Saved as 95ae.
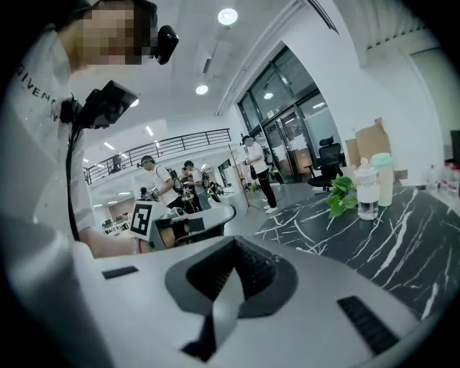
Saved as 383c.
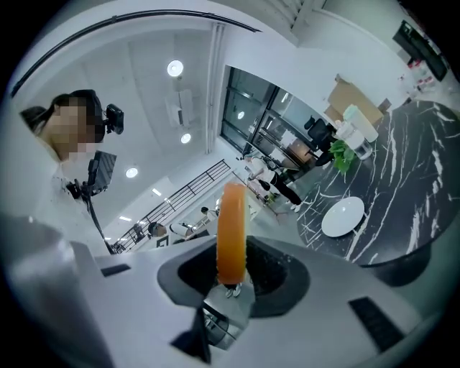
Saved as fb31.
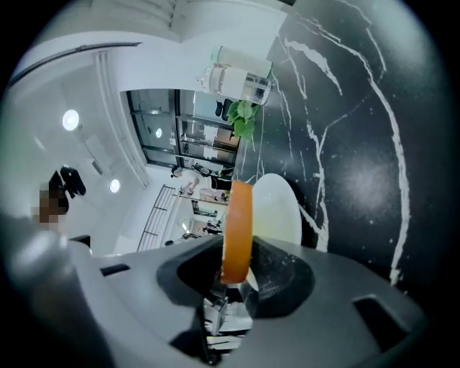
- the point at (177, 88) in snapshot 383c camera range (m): 3.0
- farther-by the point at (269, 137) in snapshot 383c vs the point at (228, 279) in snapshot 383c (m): 3.8
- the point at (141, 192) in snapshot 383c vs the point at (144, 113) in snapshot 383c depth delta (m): 1.9
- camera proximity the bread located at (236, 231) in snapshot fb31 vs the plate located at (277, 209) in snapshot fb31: bread
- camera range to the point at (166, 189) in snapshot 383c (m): 5.0
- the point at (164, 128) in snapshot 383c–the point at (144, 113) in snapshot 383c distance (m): 1.0
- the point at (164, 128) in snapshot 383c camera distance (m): 3.8
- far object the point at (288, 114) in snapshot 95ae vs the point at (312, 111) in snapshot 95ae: point at (288, 114) in snapshot 95ae
